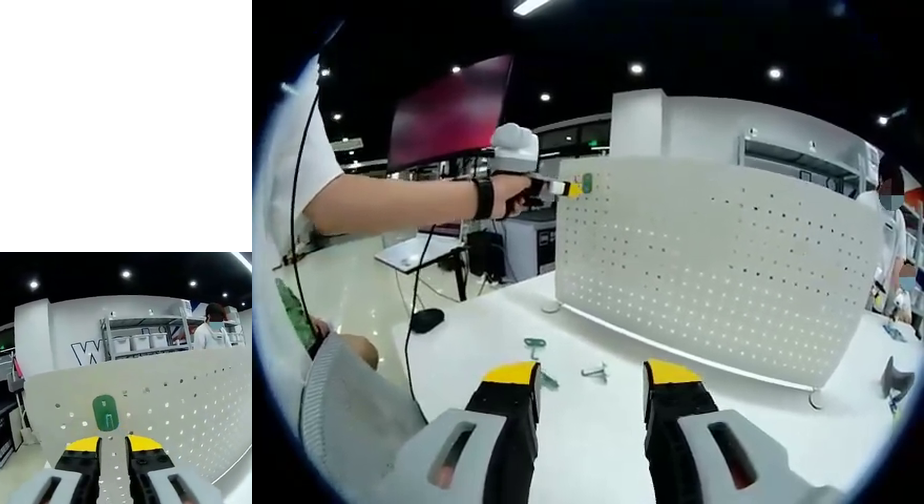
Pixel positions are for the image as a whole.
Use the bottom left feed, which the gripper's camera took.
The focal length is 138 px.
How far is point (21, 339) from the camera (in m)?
2.047
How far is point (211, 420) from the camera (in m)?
0.180
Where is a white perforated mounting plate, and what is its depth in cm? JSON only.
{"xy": [192, 402], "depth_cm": 16.9}
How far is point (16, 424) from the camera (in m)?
1.762
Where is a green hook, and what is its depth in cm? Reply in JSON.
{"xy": [106, 412], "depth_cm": 14.9}
